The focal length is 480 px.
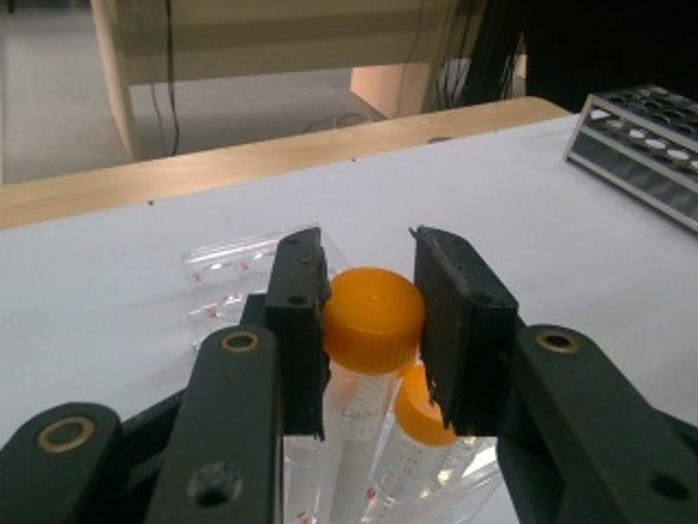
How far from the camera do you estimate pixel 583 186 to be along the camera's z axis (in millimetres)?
489

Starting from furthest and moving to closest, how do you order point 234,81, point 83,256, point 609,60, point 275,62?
1. point 234,81
2. point 275,62
3. point 609,60
4. point 83,256

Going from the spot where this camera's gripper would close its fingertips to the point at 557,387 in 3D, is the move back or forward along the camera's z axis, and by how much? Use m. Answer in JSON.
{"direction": "back", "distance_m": 0.048}

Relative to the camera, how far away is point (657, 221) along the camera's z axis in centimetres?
45.5

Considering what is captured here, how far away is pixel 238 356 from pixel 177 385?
0.702 ft

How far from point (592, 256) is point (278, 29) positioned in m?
1.364

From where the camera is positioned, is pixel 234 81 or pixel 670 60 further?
pixel 234 81

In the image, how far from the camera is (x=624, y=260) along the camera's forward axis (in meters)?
0.402

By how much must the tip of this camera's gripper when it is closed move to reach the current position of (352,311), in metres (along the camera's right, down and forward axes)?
(-0.002, 0.008, -0.013)

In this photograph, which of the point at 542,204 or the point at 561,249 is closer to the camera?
the point at 561,249

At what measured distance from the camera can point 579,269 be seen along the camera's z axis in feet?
1.266

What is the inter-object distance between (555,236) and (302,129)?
1.769m

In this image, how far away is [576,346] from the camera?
0.239ft

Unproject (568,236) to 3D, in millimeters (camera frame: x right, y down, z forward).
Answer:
(188, -22, 420)

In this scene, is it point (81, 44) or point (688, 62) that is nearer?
point (688, 62)

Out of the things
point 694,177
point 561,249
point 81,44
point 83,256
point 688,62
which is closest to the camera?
point 83,256

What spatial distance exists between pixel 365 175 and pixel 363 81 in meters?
2.026

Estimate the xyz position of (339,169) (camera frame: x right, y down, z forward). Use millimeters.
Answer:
(-10, -90, 459)

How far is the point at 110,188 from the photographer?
0.425 metres

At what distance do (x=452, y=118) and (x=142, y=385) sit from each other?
521 millimetres

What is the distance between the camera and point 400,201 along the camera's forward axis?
430 millimetres

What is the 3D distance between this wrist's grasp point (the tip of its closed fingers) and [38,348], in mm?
244

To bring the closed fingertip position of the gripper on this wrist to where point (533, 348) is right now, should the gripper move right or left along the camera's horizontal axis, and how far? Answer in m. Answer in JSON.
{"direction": "right", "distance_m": 0.024}

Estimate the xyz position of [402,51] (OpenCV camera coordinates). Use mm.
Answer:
(189, -755, 1706)

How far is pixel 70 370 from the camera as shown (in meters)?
0.256

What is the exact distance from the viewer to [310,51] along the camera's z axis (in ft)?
5.147

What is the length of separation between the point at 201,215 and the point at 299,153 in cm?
17.1
